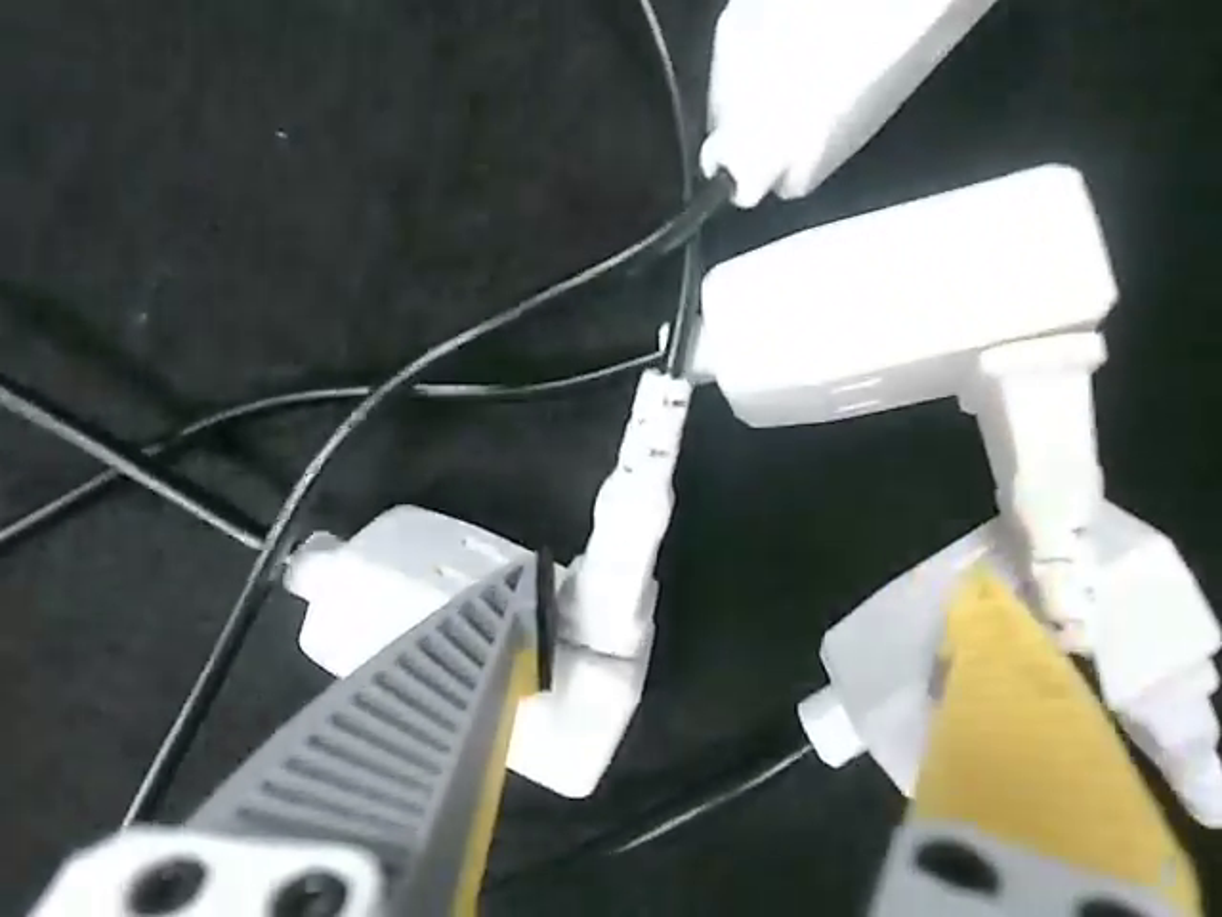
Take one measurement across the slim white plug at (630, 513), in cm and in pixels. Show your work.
True size ~ 3.9 cm
Opposite edges: (600, 651), (661, 373)
Apparent size = sqrt((661 - 600)**2 + (651 - 373)**2) = 285 px
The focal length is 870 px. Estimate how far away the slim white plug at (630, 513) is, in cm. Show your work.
Distance = focal length * true size / apparent size = 870 * 3.9 / 285 = 11.9 cm
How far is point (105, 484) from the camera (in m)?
0.15
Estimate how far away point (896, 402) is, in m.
0.12
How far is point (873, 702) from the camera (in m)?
0.12
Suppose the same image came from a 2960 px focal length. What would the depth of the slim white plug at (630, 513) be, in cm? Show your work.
Distance = focal length * true size / apparent size = 2960 * 3.9 / 285 = 40.5 cm
